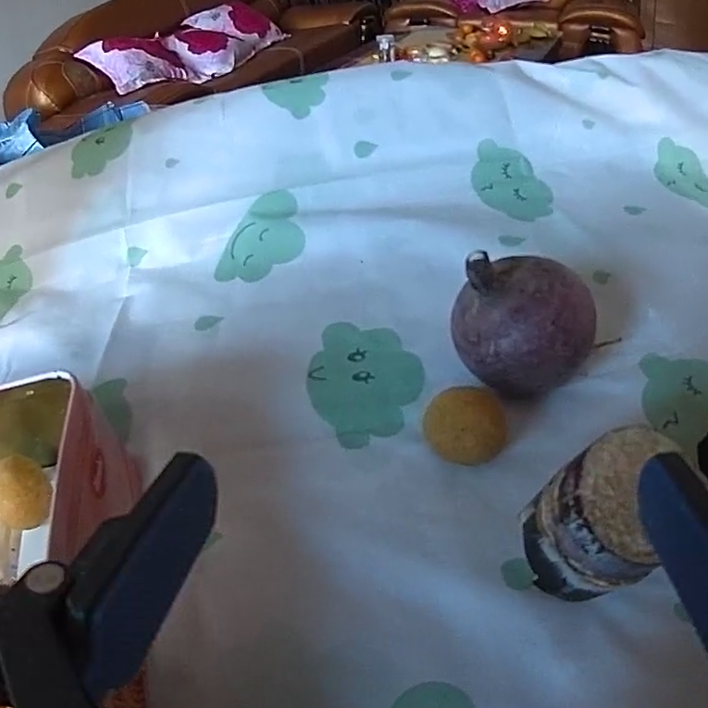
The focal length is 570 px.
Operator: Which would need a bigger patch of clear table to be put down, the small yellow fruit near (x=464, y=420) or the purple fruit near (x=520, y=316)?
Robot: the purple fruit
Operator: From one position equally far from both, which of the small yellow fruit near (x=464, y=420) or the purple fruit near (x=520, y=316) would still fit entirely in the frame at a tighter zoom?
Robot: the small yellow fruit
